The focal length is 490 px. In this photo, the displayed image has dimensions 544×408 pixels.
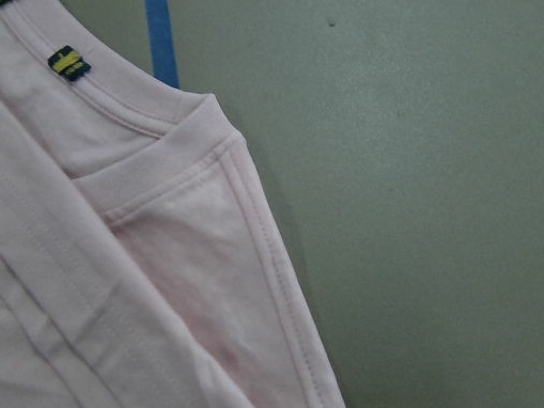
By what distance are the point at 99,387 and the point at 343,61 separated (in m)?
0.156

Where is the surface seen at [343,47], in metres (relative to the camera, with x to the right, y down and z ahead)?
(0.030, -0.067, 0.209)

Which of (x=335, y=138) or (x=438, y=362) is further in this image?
(x=335, y=138)

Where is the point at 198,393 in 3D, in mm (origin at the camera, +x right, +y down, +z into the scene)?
(-25, 64, 167)

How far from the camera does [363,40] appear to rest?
0.210 m

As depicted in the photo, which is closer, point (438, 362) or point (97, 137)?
point (438, 362)

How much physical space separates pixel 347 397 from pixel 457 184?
8.8 cm

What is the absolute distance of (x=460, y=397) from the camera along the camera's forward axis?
167 millimetres

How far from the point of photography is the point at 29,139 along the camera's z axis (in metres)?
0.196

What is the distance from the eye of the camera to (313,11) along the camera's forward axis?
0.705 feet

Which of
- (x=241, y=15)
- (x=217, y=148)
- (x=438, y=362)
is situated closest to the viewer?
(x=438, y=362)

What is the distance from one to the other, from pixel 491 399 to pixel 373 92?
120 millimetres

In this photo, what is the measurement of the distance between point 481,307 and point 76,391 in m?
0.143

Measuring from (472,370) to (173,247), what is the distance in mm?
112

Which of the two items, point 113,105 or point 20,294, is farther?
point 113,105

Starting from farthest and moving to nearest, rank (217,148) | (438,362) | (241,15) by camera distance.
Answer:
(241,15) → (217,148) → (438,362)

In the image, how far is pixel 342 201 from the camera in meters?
0.189

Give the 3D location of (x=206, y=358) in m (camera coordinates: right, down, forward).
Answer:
(-0.022, 0.052, 0.168)

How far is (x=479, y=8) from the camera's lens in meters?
0.213

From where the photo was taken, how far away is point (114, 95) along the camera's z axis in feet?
0.667

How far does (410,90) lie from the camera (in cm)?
20.2

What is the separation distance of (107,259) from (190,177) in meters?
0.043

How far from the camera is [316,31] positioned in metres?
0.212
